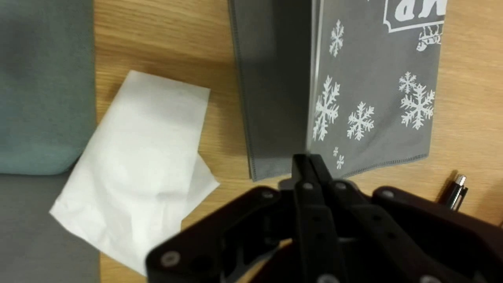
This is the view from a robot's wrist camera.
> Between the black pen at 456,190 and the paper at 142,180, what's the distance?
approx. 317mm
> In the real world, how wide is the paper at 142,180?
approx. 105mm
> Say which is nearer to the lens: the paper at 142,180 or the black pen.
the paper
